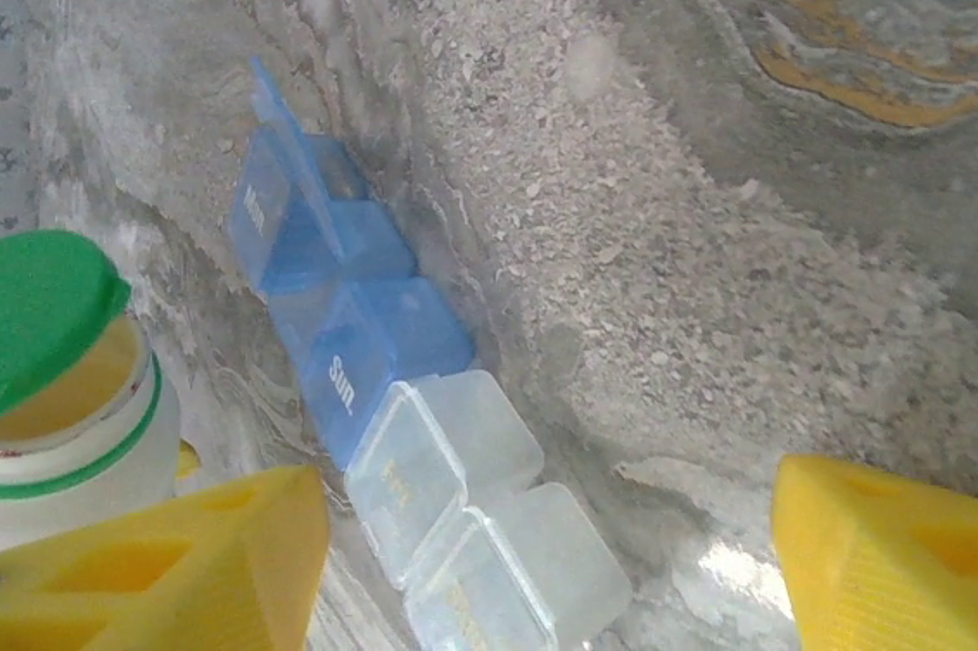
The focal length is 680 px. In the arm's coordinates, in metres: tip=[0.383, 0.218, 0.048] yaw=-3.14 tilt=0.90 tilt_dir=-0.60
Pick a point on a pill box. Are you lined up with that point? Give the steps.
Pill box: pixel (391, 410)
Spot straight below the gripper: (676, 445)
Offset right in the image ≈ -0.051 m
Offset up in the image ≈ 0.003 m
Image right, in the arm's axes = (cos(yaw), sin(yaw)) = (cos(-3.14), sin(-3.14)) = (-1.000, -0.002)
Image up, in the arm's axes = (-sin(yaw), cos(yaw)) = (0.002, -1.000)
Move = offset right × image right + offset up × image up = -0.051 × (-1.000, -0.002) + 0.003 × (0.002, -1.000) = (0.051, -0.003) m
New position = tip + move = (0.383, 0.218) + (0.051, -0.003) = (0.434, 0.215) m
Distance to move = √(0.051² + (-0.003)²) = 0.051 m
Lined up (within 0.02 m)? 0.051 ≥ 0.02, so no
